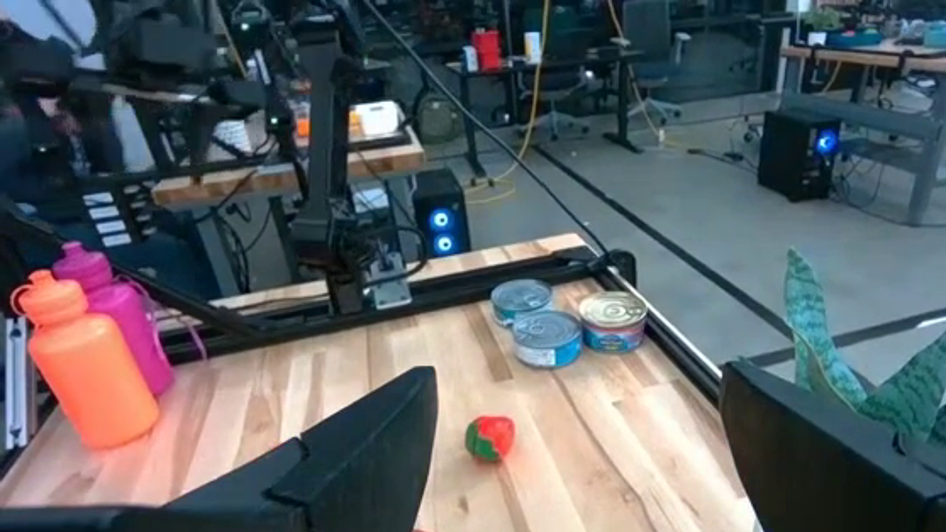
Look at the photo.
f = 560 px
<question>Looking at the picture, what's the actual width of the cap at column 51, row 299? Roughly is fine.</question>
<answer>The cap at column 51, row 299 is roughly 5 cm across.</answer>
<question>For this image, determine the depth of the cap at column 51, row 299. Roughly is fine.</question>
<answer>The camera is separated from the cap at column 51, row 299 by 53 cm.</answer>
